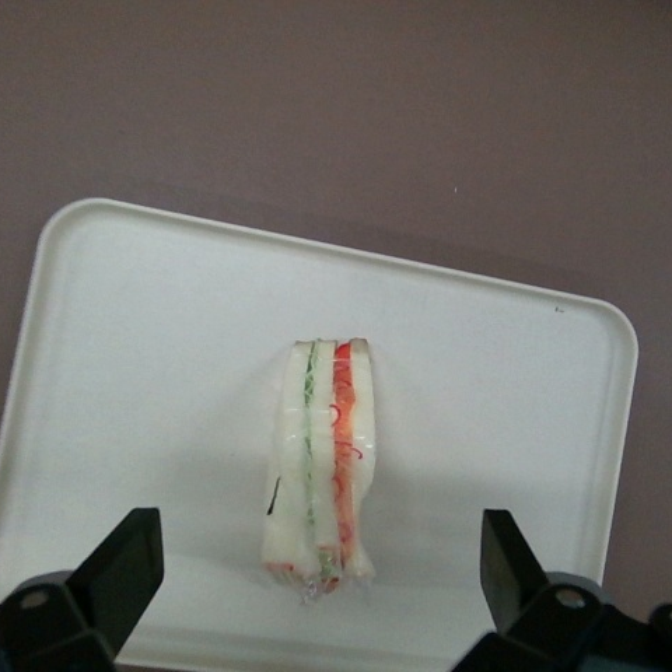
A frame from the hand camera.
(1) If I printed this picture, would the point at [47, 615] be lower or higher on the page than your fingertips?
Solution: The point at [47, 615] is lower in the picture.
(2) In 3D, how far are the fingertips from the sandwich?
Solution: About 10.2 centimetres from the sandwich.
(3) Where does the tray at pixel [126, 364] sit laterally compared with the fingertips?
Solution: For the tray: 13.1 centimetres to the left.
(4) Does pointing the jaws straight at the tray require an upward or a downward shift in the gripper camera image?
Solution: Shift up.
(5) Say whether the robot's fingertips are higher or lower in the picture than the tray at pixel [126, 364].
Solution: In the picture, the robot's fingertips appear lower than the tray at pixel [126, 364].
